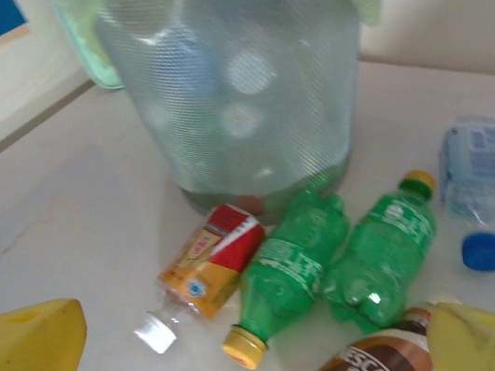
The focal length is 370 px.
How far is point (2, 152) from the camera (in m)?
0.583
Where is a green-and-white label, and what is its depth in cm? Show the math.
Pixel: (282, 254)
Opposite edges: (264, 243), (320, 281)
Span in pixels = √((320 - 264)² + (281 - 243)²) = 68 px
Physical span ≈ 5.3 cm
Depth = focal length × physical span / span in pixels = 370 × 5.3 / 68 = 28.8 cm
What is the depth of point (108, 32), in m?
0.258
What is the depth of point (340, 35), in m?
0.269
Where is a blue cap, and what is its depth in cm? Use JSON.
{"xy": [485, 253], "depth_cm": 28.7}
